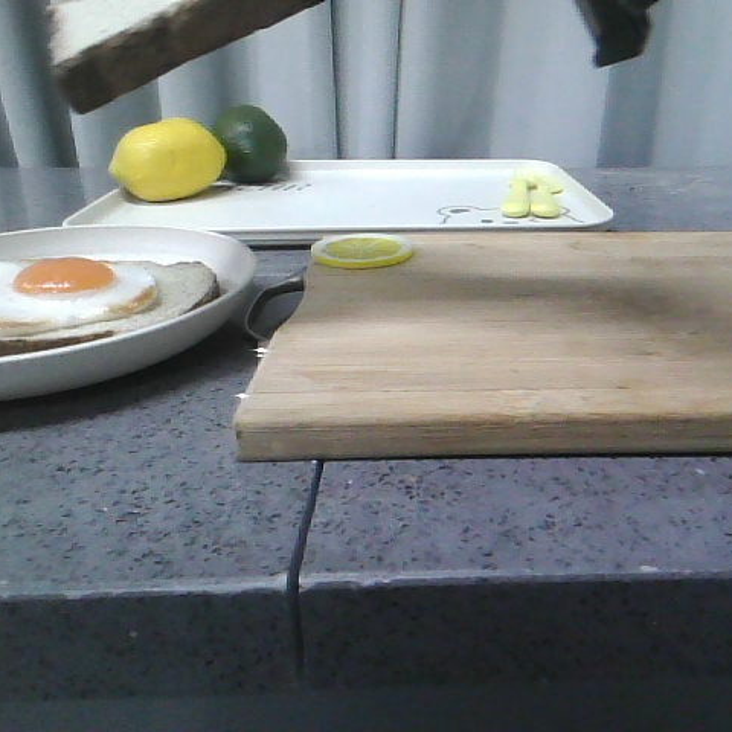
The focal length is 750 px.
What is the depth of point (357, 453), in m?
0.257
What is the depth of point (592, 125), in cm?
79.8
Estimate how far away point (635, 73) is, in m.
0.815
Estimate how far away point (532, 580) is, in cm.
20.7
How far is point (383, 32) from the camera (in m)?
0.741
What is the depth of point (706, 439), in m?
0.259
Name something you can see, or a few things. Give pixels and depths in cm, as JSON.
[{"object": "green lime", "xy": [255, 141], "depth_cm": 65.0}, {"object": "yellow lemon", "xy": [165, 160], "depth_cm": 58.6}]
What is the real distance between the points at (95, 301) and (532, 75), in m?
0.596
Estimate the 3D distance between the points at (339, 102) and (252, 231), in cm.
34.7
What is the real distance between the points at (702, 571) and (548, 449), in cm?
6.8
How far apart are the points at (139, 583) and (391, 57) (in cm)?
66.3
